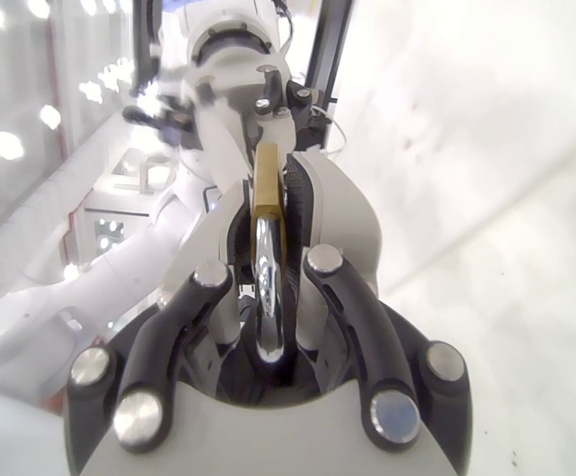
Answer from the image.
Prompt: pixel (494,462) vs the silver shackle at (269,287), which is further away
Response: Pixel (494,462).

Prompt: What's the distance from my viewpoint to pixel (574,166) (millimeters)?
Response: 170 mm.

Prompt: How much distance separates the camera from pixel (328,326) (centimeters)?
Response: 9.0 cm.

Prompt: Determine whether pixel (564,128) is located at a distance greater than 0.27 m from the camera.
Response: No.

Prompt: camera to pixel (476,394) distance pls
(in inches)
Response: 9.2 in.

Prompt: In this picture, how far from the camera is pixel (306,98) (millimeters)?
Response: 200 mm.

